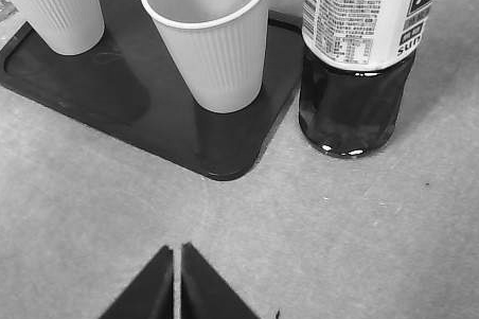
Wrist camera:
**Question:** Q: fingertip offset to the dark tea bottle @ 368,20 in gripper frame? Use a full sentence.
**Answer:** In the tool frame, the dark tea bottle @ 368,20 is offset from the fingertips by 3.6 inches right, 1.8 inches up and 5.1 inches forward.

